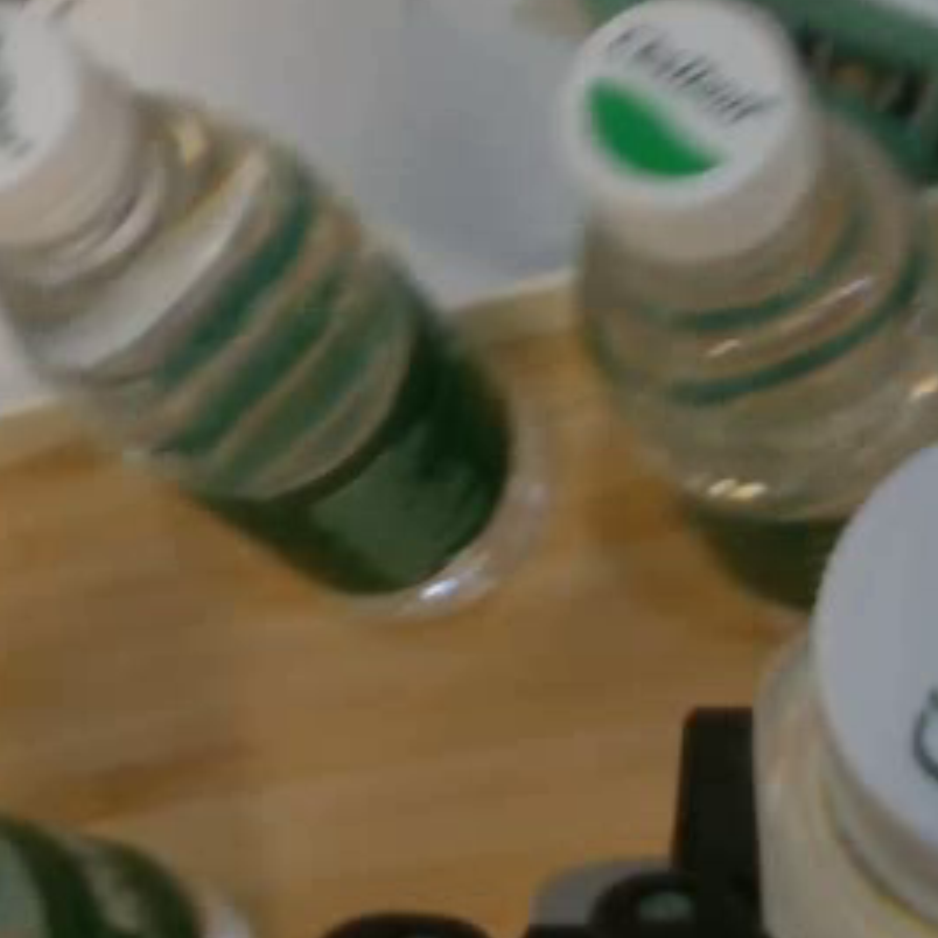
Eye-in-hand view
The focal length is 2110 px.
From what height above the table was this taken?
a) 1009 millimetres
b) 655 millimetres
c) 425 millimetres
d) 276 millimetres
c) 425 millimetres
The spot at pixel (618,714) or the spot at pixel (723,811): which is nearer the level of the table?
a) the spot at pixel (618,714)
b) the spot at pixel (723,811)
a) the spot at pixel (618,714)
